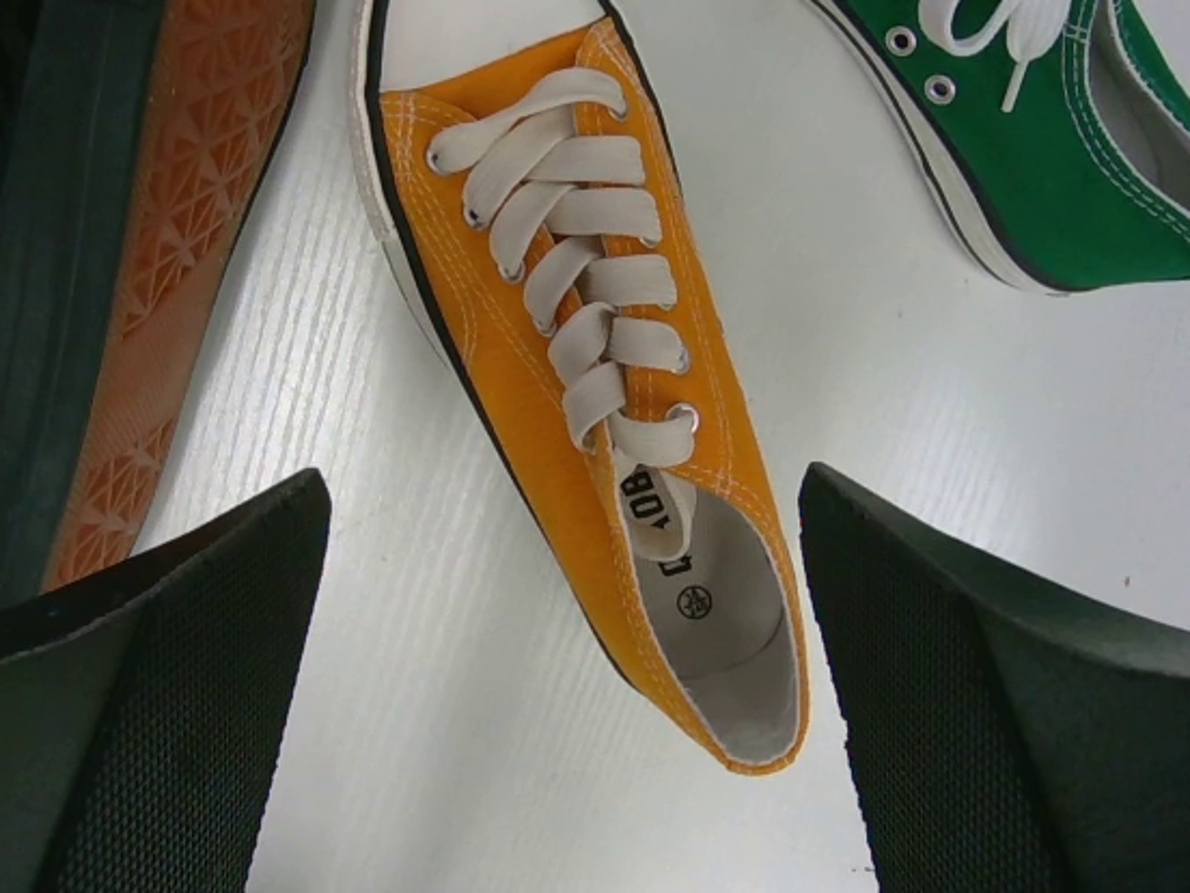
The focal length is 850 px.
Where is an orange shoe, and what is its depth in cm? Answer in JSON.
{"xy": [518, 175], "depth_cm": 21.5}
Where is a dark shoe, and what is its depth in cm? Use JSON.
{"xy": [91, 20], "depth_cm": 16.1}
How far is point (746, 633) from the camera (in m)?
0.253
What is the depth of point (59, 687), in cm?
7.2
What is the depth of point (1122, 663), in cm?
6.4
